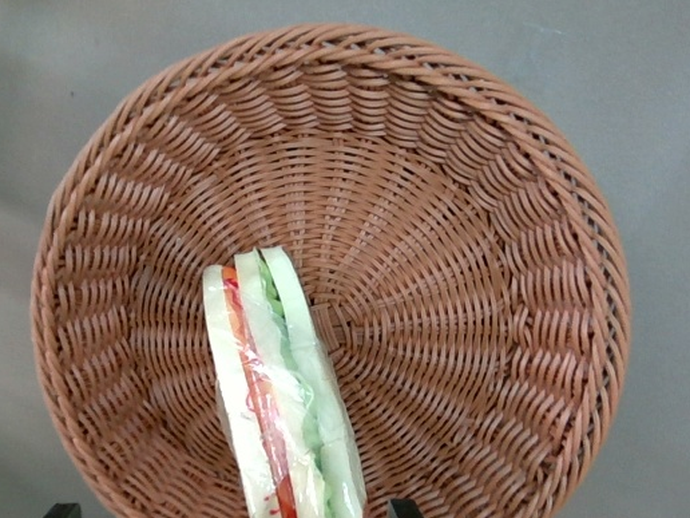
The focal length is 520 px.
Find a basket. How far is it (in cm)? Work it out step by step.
Location: (443, 224)
Opposite edges: (55, 422), (605, 204)
Span in the image = sqrt((605 - 55)^2 + (422 - 204)^2) = 592 px
Actual span: about 29.2 cm
Depth = focal length * actual span / span in the image = 520 * 29.2 / 592 = 25.6 cm
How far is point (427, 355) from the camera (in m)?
0.294
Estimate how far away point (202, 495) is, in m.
0.318
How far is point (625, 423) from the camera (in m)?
0.301
